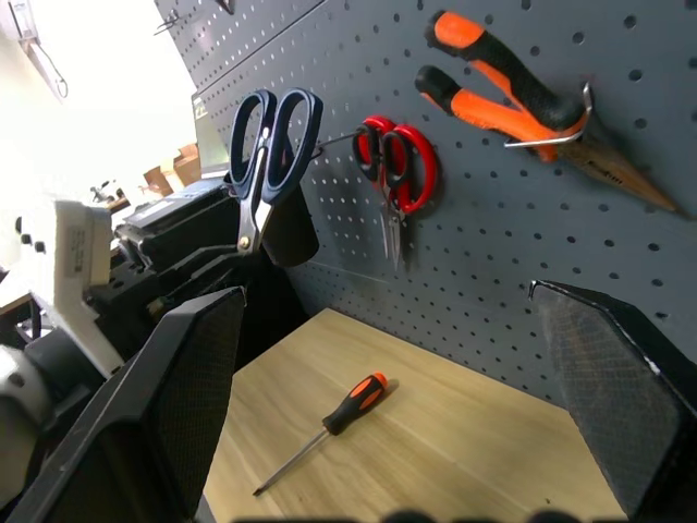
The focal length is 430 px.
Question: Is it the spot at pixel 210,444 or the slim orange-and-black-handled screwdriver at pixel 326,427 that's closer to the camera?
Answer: That would be the spot at pixel 210,444.

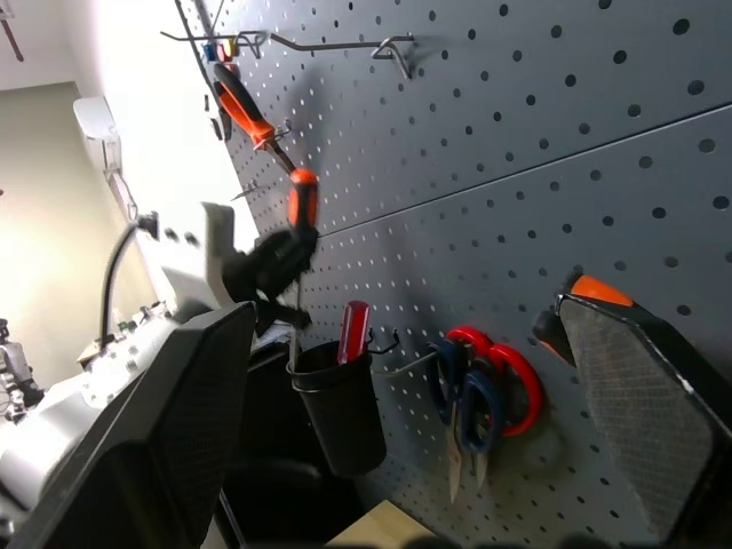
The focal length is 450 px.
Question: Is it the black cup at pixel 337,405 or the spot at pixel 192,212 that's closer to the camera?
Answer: That would be the spot at pixel 192,212.

